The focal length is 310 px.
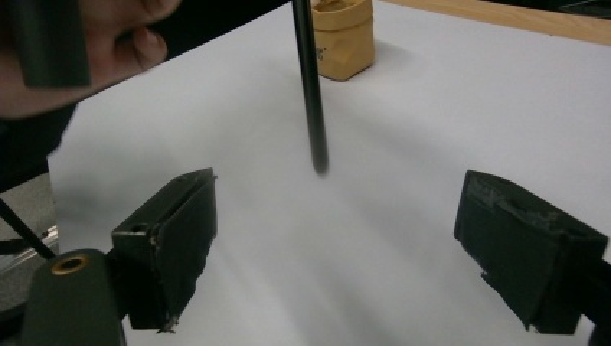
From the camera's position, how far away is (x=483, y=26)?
0.365 meters

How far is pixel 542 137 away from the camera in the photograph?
238 mm

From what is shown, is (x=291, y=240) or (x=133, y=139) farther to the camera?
(x=133, y=139)

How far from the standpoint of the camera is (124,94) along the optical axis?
1.442 ft

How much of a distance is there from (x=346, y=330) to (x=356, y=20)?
0.271m

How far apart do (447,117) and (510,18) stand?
24.4cm

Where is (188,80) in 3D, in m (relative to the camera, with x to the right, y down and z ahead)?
(-0.160, -0.127, 0.428)

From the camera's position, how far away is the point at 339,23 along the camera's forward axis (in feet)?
0.989

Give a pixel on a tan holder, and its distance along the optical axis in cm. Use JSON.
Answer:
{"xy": [346, 36], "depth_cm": 31.3}

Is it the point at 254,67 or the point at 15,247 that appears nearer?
the point at 254,67

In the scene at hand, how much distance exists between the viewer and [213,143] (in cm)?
31.9

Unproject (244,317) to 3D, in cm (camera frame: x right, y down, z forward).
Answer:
(-3.8, 9.0, 19.3)

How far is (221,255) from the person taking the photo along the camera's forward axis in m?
0.227

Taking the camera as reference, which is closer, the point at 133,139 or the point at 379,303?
the point at 379,303

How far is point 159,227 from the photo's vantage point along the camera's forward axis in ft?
0.224

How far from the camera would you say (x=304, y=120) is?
314mm

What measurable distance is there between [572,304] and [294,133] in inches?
10.12

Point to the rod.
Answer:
(310, 94)
